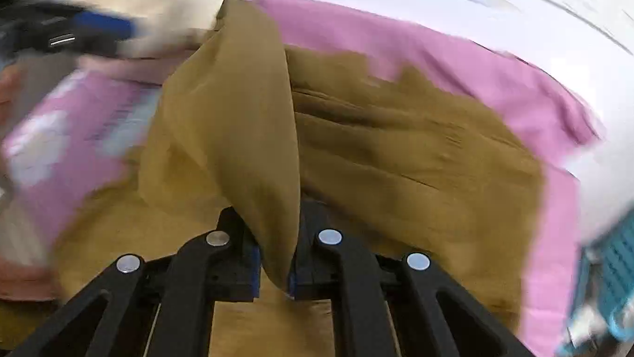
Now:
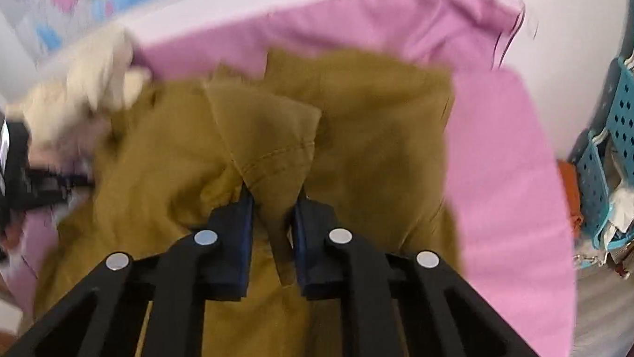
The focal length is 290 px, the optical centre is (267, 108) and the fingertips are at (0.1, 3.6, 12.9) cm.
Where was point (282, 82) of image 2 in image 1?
[425, 109]
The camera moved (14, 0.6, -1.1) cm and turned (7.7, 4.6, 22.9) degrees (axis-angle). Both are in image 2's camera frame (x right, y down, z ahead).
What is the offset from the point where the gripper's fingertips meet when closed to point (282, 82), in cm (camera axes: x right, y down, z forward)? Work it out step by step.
Match in image 1: (425, 109)
Lens distortion: too large to triangulate
Depth: about 34.7 cm
Right of the camera = (x - centre x) * depth / focal length = (282 - 267) * 34.7 / 290 = 1.8 cm
Down from the camera = (y - centre y) * depth / focal length = (82 - 108) * 34.7 / 290 = -3.1 cm
Offset = (right, down, depth) - fingertips = (1.8, -3.1, 34.7) - (0.1, 3.6, 12.9) = (1.7, -6.7, 21.8) cm
Would closing now pinch that exact spot? no
